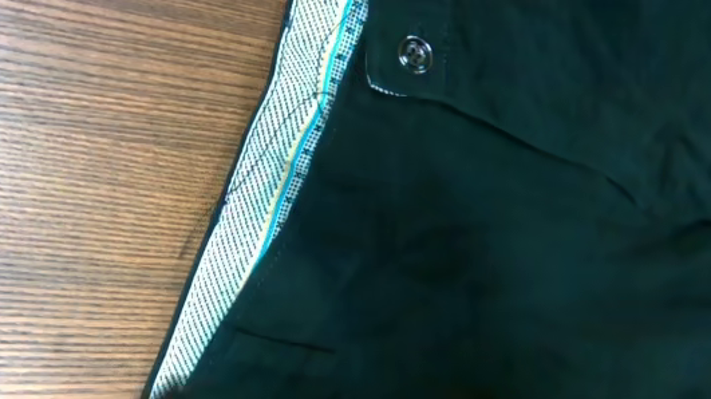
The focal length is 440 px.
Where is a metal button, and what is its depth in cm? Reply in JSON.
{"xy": [415, 54], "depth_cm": 17.1}
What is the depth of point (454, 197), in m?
0.186
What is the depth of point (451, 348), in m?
0.201
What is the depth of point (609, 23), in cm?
20.6
